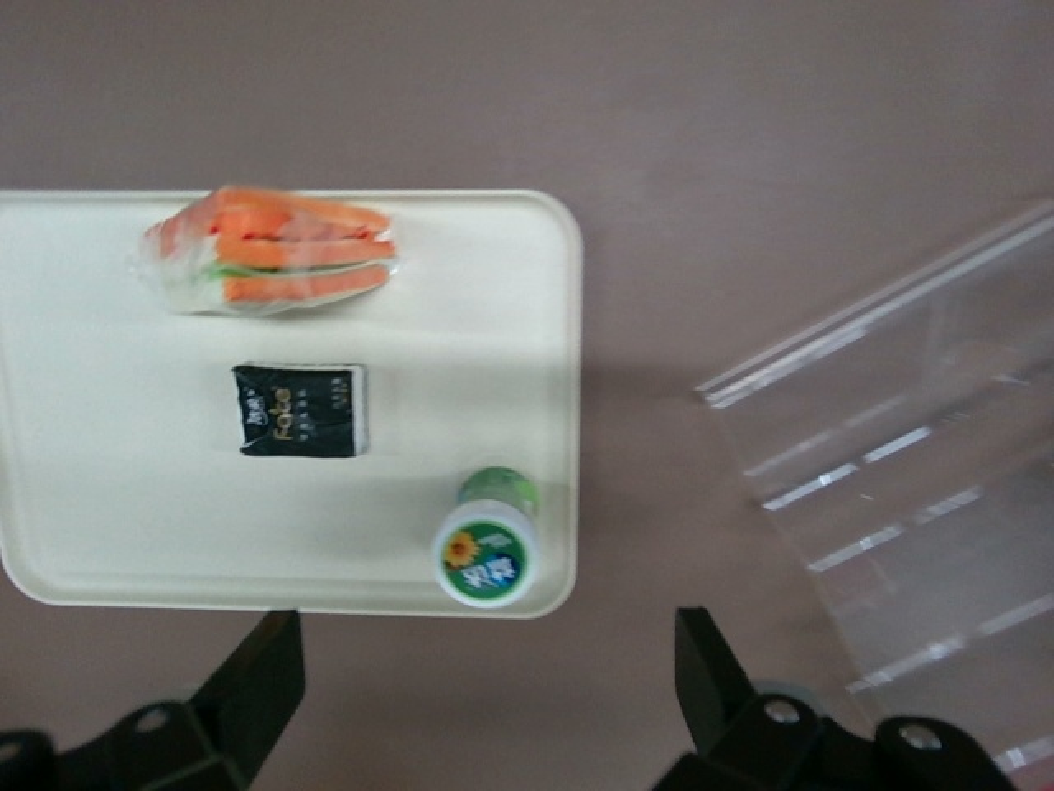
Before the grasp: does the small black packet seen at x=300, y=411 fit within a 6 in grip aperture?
Yes.
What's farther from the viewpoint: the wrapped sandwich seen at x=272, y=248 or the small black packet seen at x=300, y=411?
small black packet
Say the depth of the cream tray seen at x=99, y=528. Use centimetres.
42.2
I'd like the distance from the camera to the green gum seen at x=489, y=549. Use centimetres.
32.5
